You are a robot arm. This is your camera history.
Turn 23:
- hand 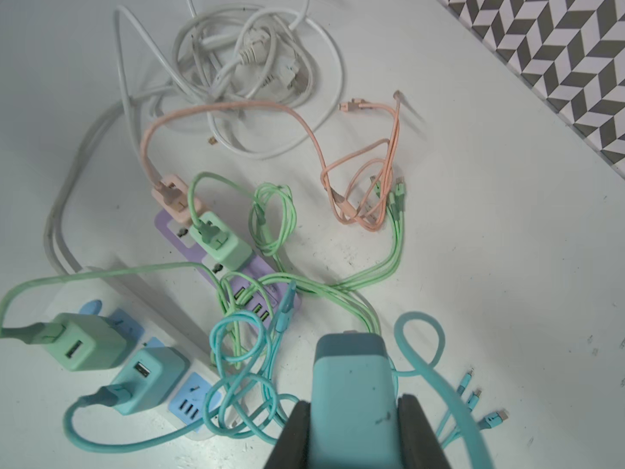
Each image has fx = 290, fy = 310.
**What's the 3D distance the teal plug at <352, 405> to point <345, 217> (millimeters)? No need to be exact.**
259mm

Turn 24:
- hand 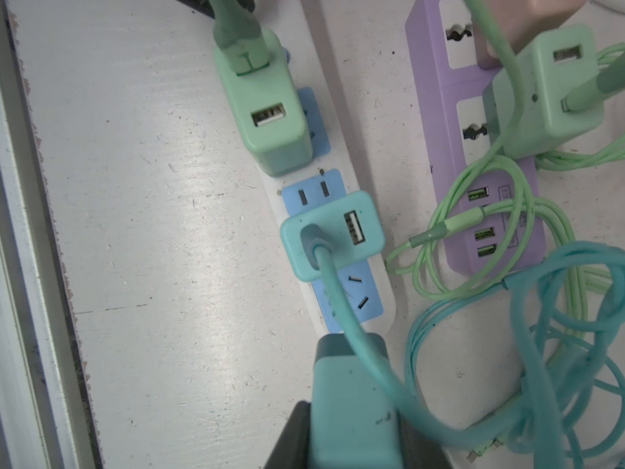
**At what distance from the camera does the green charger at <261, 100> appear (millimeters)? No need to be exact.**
121mm

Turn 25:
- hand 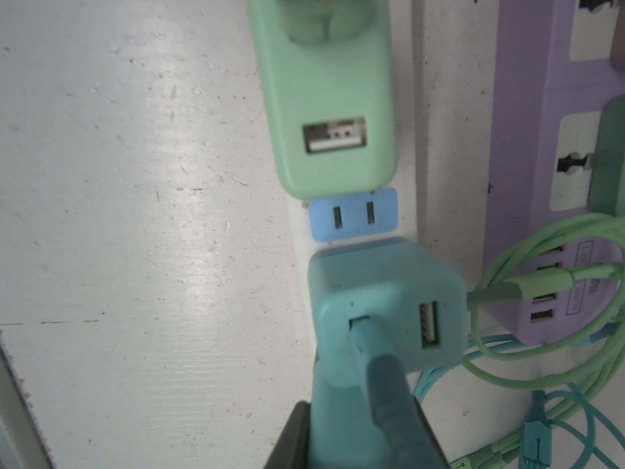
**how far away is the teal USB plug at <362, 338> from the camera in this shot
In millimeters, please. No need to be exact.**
74mm

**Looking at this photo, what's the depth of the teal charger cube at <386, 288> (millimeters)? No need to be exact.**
80mm

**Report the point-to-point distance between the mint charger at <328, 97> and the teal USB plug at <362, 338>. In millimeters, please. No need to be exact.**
56mm

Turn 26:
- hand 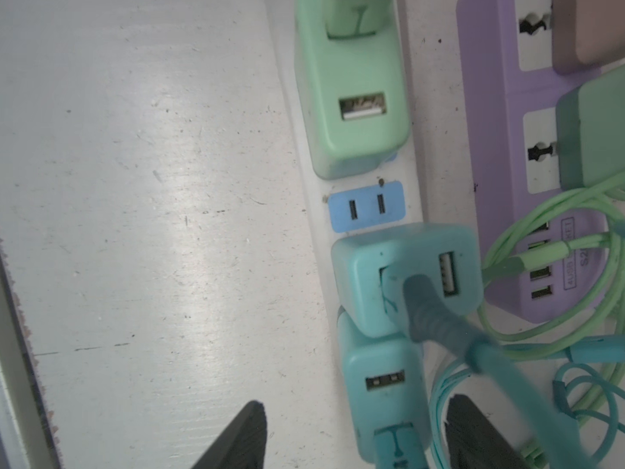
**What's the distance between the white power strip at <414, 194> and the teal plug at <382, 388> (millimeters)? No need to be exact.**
69mm

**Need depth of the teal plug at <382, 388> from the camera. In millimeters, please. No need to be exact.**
86mm

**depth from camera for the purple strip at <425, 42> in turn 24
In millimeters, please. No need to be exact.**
165mm

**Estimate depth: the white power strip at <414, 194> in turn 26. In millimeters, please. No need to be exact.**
114mm

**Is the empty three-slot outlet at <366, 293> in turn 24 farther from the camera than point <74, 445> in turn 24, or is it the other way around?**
point <74, 445> in turn 24

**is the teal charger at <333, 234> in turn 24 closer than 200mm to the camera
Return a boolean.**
true

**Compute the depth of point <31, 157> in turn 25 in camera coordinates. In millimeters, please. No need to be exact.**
133mm

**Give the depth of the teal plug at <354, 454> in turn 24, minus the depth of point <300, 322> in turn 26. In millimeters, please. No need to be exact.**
-89mm

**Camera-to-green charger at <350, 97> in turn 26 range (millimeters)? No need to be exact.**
82mm

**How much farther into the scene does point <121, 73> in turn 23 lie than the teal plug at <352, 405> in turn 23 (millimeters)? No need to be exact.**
321mm

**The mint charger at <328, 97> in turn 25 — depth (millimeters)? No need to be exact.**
69mm

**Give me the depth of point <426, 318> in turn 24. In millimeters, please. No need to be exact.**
188mm

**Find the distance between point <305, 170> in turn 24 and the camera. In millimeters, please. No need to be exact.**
162mm

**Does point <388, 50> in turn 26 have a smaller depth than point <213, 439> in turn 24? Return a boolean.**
true

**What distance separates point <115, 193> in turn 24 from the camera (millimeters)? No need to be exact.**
194mm

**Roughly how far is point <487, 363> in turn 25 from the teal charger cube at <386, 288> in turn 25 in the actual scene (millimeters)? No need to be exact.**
130mm

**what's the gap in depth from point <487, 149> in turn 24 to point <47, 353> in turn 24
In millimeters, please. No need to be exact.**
36mm

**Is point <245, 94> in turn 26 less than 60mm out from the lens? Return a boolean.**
false

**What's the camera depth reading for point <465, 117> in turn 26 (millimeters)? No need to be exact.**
151mm

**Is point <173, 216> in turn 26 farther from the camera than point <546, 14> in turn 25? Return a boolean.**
true

